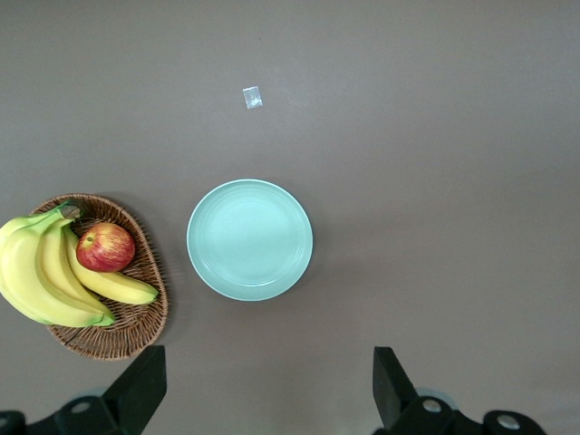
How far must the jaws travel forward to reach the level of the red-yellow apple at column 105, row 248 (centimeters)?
Around 33.8cm
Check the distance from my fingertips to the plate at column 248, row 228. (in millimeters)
Around 415mm
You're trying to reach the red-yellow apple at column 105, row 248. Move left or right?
Left
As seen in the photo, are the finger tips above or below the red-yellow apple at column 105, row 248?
Below
